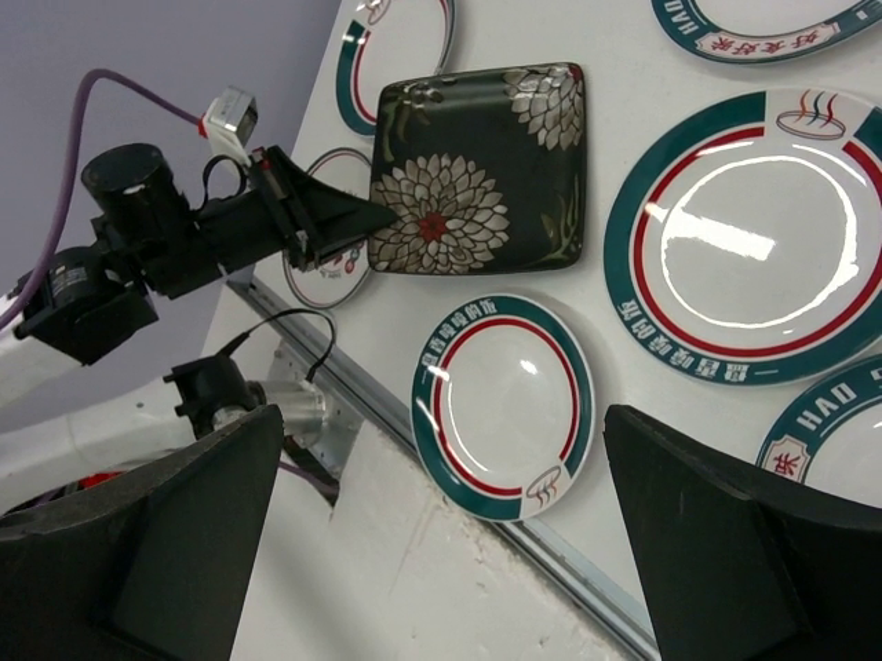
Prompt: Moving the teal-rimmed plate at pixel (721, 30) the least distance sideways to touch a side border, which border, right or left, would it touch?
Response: Right

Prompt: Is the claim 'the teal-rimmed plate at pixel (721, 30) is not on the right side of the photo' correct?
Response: No

